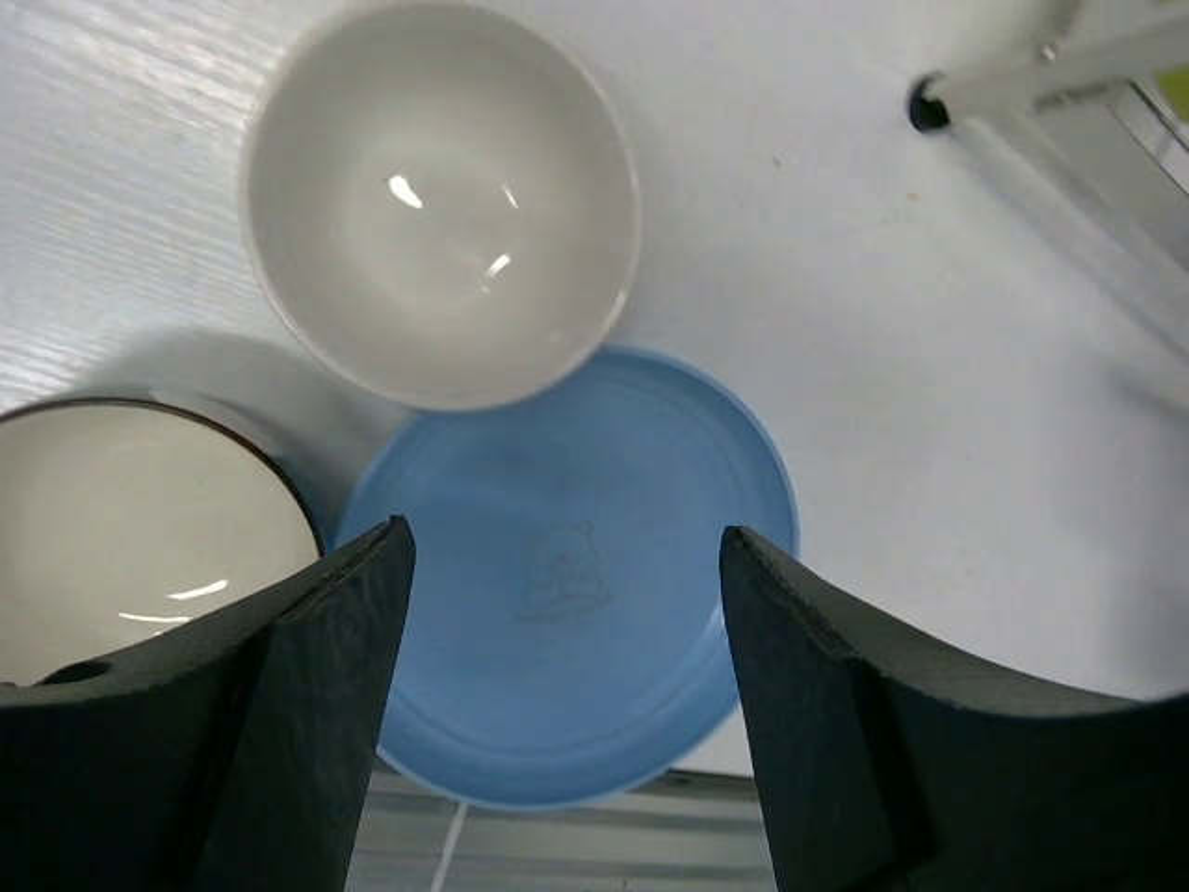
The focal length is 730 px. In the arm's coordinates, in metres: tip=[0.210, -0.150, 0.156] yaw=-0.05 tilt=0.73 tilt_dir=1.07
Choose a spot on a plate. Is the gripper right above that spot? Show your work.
Plate: pixel (563, 668)
Spot straight below the gripper: (446, 418)
Gap right in the image ≈ 0.049 m
Gap up in the image ≈ -0.117 m
Image right, in the arm's axes = (cos(yaw), sin(yaw)) = (cos(-0.05), sin(-0.05)) = (0.999, -0.050)
Image up, in the arm's axes = (-sin(yaw), cos(yaw)) = (0.050, 0.999)
Move = gap right × image right + gap up × image up = 0.049 × (0.999, -0.050) + (-0.117) × (0.050, 0.999) = (0.043, -0.119) m
Target = tip + move = (0.210, -0.150) + (0.043, -0.119) = (0.253, -0.269) m
Distance to move = √(0.043² + (-0.119)²) = 0.127 m
Lined up (within 0.02 m)? 0.127 ≥ 0.02, so no
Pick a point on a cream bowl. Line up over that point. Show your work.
Cream bowl: pixel (439, 194)
Spot straight below the gripper: (446, 418)
Gap right in the image ≈ 0.002 m
Gap up in the image ≈ 0.081 m
Image right, in the arm's axes = (cos(yaw), sin(yaw)) = (cos(-0.05), sin(-0.05)) = (0.999, -0.050)
Image up, in the arm's axes = (-sin(yaw), cos(yaw)) = (0.050, 0.999)
Move = gap right × image right + gap up × image up = 0.002 × (0.999, -0.050) + 0.081 × (0.050, 0.999) = (0.006, 0.081) m
Target = tip + move = (0.210, -0.150) + (0.006, 0.081) = (0.216, -0.069) m
Distance to move = √(0.006² + 0.081²) = 0.081 m
Lined up before moving (within 0.02 m)? 0.081 ≥ 0.02, so no
